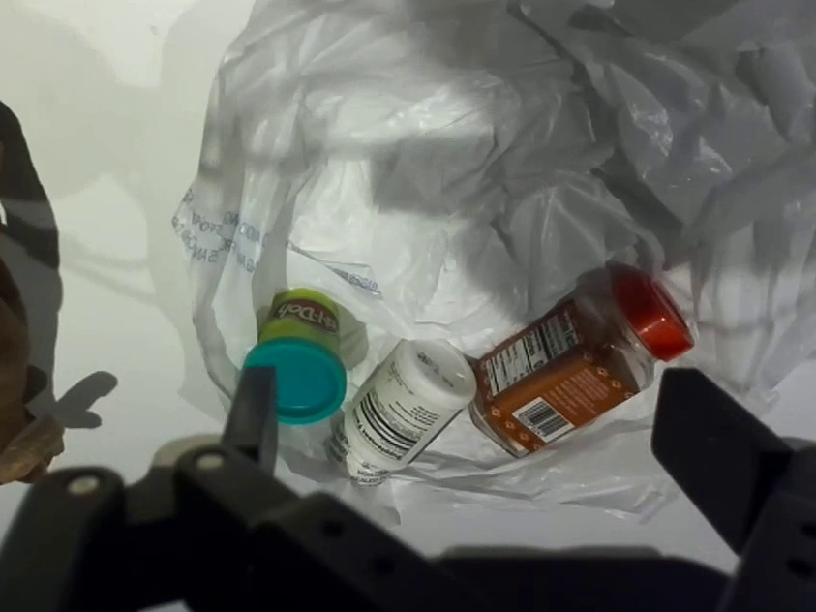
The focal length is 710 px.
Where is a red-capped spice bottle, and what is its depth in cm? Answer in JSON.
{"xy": [561, 373], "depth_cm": 33.6}
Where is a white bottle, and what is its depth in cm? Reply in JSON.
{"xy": [415, 394], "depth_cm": 35.1}
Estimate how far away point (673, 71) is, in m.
0.261
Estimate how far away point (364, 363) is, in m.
0.389
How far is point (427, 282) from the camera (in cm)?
35.2
